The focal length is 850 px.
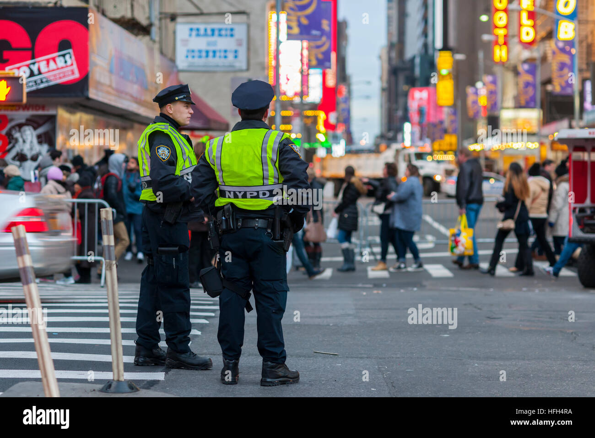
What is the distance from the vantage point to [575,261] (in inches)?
623

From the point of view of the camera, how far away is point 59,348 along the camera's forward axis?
704cm

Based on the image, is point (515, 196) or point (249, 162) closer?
point (249, 162)

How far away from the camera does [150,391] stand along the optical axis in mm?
5293

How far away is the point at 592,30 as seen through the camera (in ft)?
139

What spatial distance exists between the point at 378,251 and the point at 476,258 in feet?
14.0

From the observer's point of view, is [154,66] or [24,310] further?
[154,66]

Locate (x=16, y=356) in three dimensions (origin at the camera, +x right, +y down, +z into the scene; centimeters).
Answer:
(-220, 108, 665)

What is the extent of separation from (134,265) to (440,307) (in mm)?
7187

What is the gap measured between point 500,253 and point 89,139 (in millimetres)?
10286

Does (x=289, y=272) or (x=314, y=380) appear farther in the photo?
(x=289, y=272)

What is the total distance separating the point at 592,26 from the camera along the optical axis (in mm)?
42531

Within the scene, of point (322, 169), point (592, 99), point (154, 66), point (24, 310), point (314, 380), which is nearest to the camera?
point (314, 380)

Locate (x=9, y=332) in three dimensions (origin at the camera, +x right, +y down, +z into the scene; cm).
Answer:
(-265, 104, 779)

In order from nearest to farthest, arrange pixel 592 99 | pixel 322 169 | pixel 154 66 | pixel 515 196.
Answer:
pixel 515 196 → pixel 154 66 → pixel 592 99 → pixel 322 169

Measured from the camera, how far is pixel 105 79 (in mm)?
18672

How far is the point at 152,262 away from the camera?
20.9 feet

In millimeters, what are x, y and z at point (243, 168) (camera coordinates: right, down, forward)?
(-367, -342, 5781)

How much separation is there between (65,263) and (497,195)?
28.6 m

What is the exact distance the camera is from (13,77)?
1408cm

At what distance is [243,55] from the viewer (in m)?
21.8

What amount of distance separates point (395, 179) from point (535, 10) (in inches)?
879

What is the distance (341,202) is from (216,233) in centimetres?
935
